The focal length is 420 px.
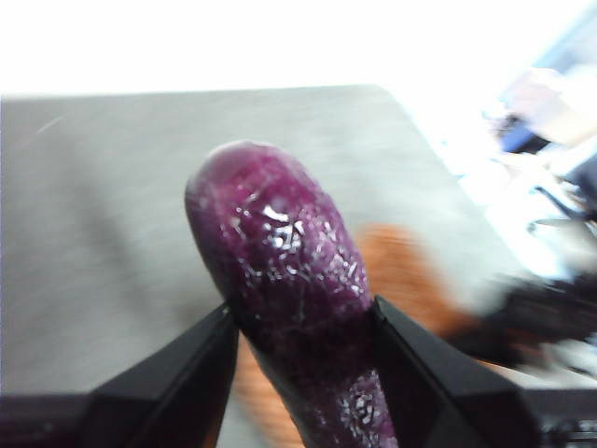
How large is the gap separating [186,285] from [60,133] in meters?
0.244

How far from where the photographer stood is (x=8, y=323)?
396mm

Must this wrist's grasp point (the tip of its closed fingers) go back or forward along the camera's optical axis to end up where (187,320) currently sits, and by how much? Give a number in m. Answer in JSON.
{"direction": "forward", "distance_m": 0.344}

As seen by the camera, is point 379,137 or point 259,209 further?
point 379,137

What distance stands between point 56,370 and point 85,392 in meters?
0.034

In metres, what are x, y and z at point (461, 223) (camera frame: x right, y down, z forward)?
(0.304, -0.003, 0.831)

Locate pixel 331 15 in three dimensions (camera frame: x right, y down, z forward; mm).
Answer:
(40, -326, 661)

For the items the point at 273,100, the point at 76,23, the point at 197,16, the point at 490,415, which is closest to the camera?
the point at 490,415

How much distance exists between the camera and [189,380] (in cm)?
8.8

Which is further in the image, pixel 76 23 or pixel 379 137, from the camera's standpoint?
pixel 379 137

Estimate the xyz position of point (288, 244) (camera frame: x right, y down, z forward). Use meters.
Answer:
(-0.004, 0.005, 0.104)

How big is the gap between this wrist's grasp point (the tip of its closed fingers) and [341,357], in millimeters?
22

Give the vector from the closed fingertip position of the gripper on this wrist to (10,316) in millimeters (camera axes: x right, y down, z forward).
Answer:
(-277, 60, 266)

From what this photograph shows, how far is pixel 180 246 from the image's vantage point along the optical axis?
1.710 feet

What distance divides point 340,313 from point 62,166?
499mm

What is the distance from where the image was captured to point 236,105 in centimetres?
70.0

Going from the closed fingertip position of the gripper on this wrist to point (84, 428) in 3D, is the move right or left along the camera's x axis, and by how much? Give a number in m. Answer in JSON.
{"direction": "left", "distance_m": 0.027}

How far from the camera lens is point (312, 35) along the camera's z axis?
68.3cm

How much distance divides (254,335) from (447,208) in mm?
780

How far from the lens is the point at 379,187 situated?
76.9cm

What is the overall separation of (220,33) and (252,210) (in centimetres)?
56.2

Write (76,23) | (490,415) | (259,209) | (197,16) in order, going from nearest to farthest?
(490,415), (259,209), (76,23), (197,16)

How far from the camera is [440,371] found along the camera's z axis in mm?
85

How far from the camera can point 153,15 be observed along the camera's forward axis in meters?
0.507

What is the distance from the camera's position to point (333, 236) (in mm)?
111

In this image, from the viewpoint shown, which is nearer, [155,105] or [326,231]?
[326,231]

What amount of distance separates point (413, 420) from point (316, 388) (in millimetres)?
31
